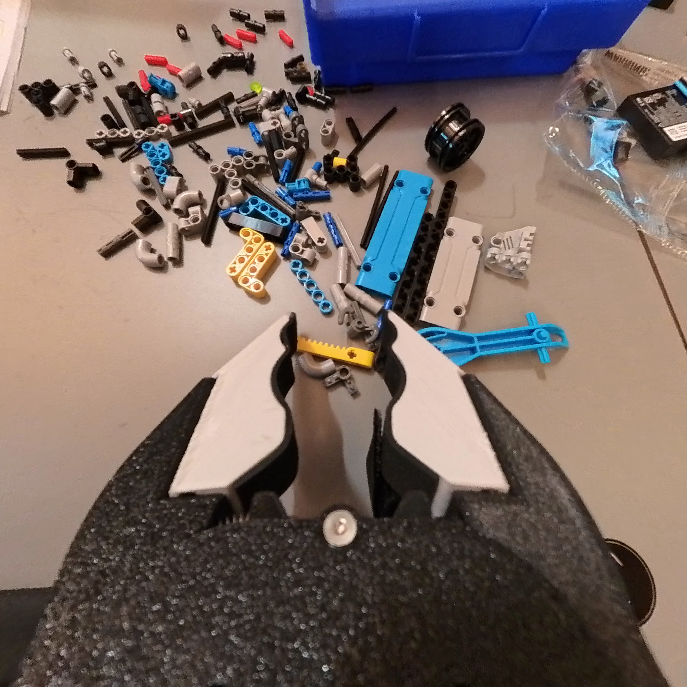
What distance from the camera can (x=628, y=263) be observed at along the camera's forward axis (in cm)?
17.9

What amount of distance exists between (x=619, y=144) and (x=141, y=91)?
33.9cm

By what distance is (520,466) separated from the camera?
0.216 ft

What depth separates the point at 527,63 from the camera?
208 mm

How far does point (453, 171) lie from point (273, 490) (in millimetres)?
220

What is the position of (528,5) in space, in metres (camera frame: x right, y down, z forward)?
(0.108, -0.197, 0.168)

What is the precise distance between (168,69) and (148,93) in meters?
0.028

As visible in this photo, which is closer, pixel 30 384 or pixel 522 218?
pixel 30 384

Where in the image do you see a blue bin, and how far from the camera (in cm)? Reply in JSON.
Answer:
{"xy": [465, 33], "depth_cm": 17.7}

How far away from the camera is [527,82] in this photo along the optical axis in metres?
0.220

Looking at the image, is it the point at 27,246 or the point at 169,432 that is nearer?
the point at 169,432

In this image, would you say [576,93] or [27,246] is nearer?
[27,246]

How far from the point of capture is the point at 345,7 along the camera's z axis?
6.44 inches

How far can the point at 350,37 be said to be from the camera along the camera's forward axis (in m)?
0.174

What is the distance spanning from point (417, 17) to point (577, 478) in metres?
0.267

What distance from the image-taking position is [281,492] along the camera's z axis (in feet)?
0.250

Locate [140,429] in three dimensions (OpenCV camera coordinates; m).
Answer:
(-0.105, 0.045, 0.149)

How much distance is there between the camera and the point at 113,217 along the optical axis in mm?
184

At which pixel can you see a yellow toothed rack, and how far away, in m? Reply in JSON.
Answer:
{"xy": [335, 349], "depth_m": 0.155}
